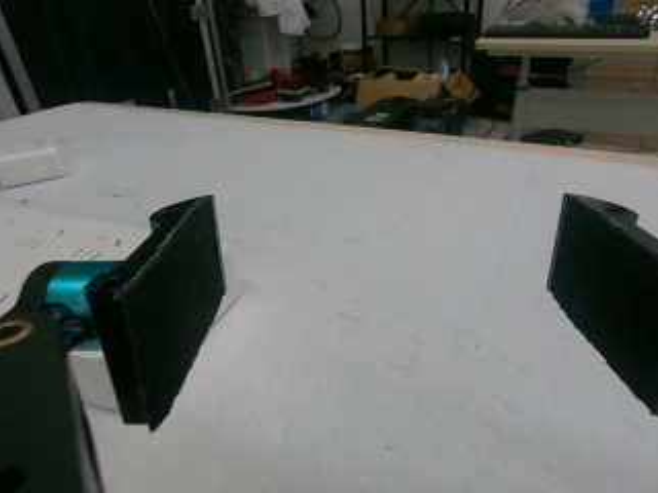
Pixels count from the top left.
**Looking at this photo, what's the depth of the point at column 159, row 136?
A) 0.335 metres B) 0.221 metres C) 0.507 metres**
C

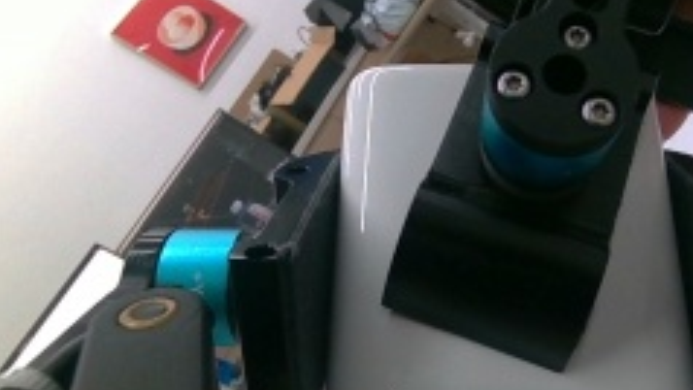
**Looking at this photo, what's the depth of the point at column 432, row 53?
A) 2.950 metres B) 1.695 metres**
A

